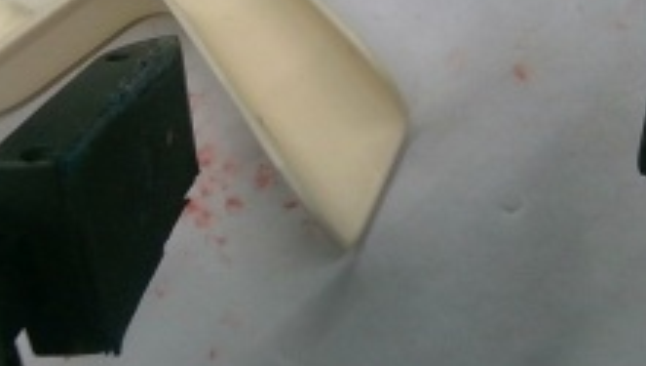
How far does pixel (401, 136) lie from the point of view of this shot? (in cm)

around 13.3 centimeters

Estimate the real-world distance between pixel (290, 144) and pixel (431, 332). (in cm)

around 5.1 centimeters

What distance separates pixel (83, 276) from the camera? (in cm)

around 7.8 centimeters

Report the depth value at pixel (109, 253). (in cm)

around 8.2 centimeters

